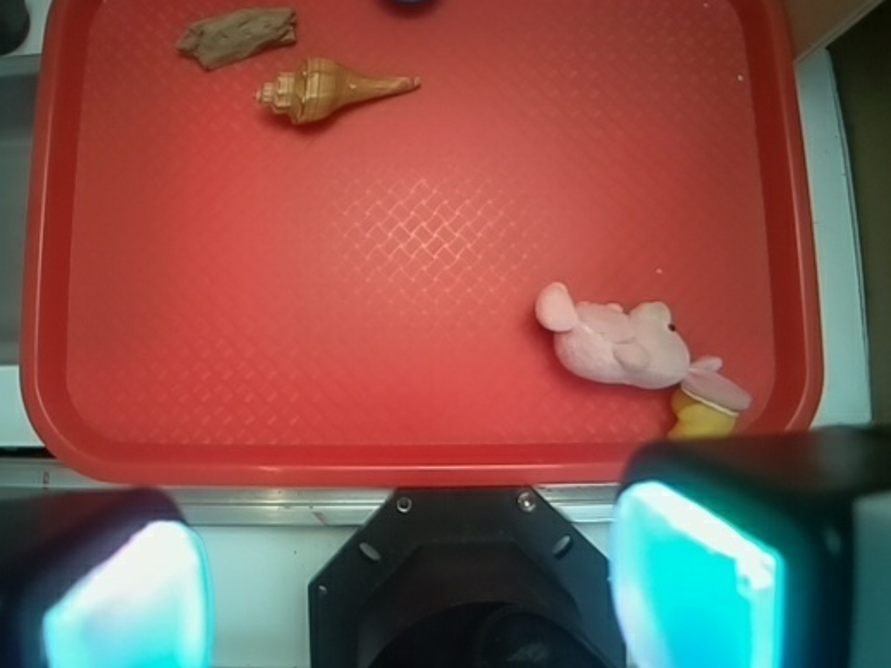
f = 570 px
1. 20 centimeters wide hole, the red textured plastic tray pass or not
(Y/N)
N
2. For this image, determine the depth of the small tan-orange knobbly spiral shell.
31.0 centimeters
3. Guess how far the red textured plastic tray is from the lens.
31.0 centimeters
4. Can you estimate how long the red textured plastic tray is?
43.7 centimeters
